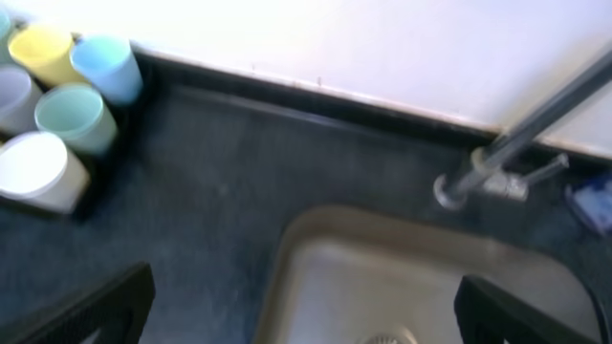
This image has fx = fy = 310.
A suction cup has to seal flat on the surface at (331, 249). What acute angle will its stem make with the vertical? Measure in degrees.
1 degree.
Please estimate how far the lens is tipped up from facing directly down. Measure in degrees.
25 degrees.
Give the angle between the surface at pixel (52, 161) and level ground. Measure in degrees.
2 degrees.
